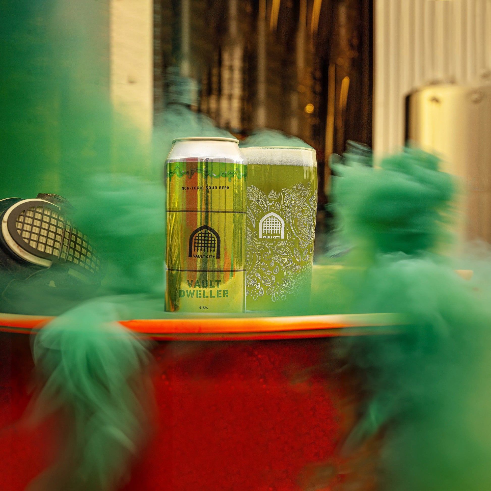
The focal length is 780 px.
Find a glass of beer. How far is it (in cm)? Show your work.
Location: (280, 227)
Endpoints: (277, 309), (282, 147)
Apparent span = sqrt((282 - 277)^2 + (309 - 147)^2) = 162 px
Actual span: about 14.7 cm
Depth = focal length * actual span / apparent span = 780 * 14.7 / 162 = 70.8 cm
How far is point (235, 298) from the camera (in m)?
0.673
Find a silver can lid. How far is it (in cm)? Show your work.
Location: (205, 139)
Endpoints: (172, 140), (238, 140)
Apparent span = 238 - 172 = 66 px
Actual span: about 5.6 cm
Depth = focal length * actual span / apparent span = 780 * 5.6 / 66 = 66.2 cm
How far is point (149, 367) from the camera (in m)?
0.609
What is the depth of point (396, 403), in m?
0.641
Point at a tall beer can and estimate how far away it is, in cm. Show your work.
Location: (206, 225)
Endpoints: (205, 310), (206, 138)
Apparent span = sqrt((206 - 205)^2 + (310 - 138)^2) = 172 px
Actual span: about 14.7 cm
Depth = focal length * actual span / apparent span = 780 * 14.7 / 172 = 66.7 cm
